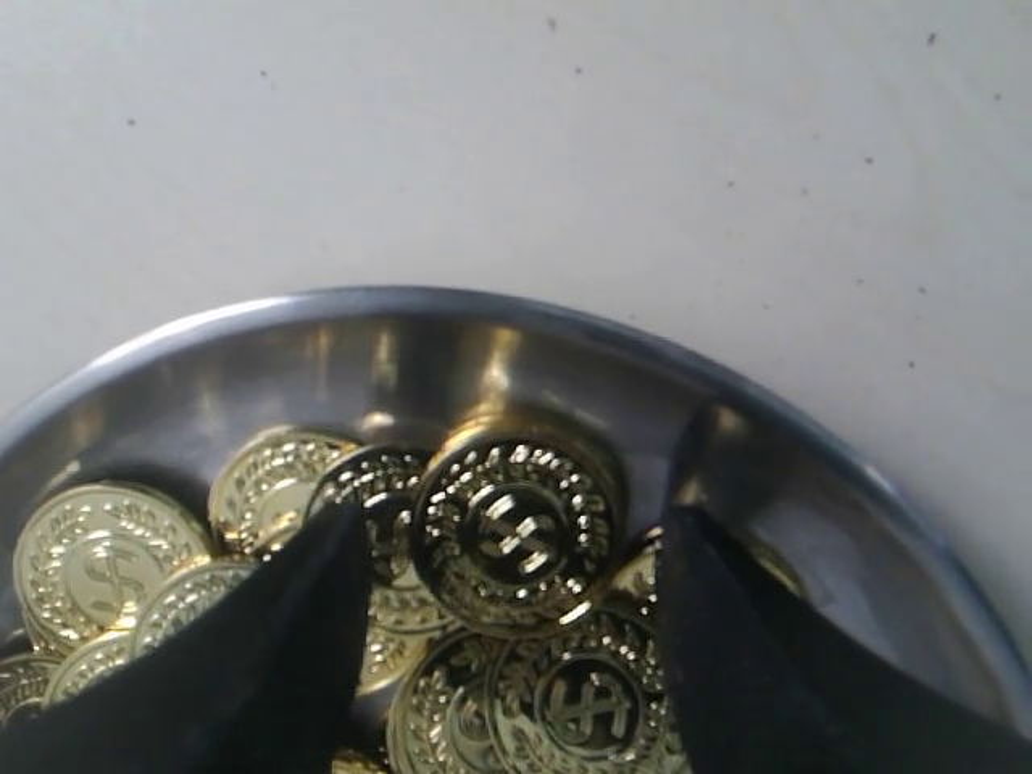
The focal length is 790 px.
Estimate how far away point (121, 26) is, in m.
0.128
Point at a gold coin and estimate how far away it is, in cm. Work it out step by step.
Location: (102, 544)
Endpoints: (55, 497), (136, 610)
Apparent span = sqrt((136 - 55)**2 + (610 - 497)**2) = 139 px
Physical span ~ 2.3 cm
Depth = focal length * physical span / apparent span = 790 * 2.3 / 139 = 13.1 cm
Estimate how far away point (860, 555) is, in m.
0.123
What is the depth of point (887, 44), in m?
0.115
